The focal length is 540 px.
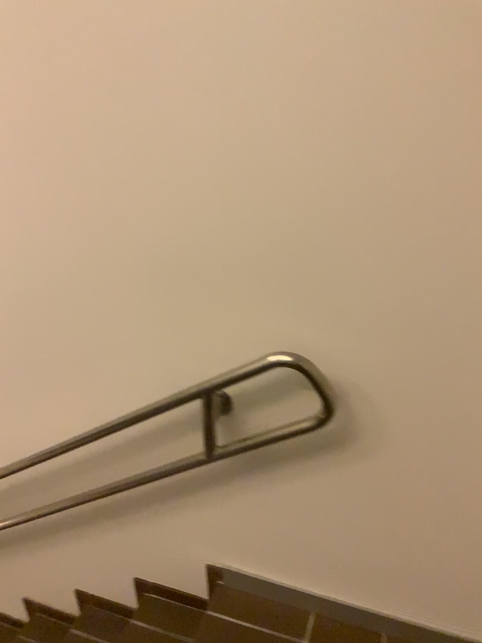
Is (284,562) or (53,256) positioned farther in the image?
(284,562)

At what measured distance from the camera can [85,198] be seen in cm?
120

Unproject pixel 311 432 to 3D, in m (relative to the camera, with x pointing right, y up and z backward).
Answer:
(0.17, -0.28, -1.28)

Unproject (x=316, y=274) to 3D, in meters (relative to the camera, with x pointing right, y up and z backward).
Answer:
(0.16, 0.08, -1.09)

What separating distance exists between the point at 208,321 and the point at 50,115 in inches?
21.9

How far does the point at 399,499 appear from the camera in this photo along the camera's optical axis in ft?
4.22

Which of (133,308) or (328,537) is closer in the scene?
(133,308)

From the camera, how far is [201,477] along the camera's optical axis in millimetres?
1503

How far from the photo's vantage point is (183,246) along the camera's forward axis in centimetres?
117

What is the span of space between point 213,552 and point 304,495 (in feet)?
1.44

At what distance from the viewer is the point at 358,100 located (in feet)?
3.00

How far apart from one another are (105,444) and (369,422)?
2.60 feet

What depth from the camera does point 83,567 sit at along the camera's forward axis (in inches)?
76.2

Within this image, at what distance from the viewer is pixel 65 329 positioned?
1.41 m

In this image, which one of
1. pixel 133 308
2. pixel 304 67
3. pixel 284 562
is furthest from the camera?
pixel 284 562

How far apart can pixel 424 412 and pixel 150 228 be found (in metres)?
0.72

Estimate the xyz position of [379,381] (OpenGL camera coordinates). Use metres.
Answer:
(0.30, -0.15, -1.15)

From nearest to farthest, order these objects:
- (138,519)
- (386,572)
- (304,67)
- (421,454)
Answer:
(304,67) → (421,454) → (386,572) → (138,519)

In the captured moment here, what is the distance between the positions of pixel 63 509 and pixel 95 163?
1220mm

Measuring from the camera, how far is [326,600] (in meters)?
1.53

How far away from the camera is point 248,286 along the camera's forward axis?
3.80ft

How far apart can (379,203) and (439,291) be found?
206 millimetres

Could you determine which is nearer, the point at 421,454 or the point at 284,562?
the point at 421,454
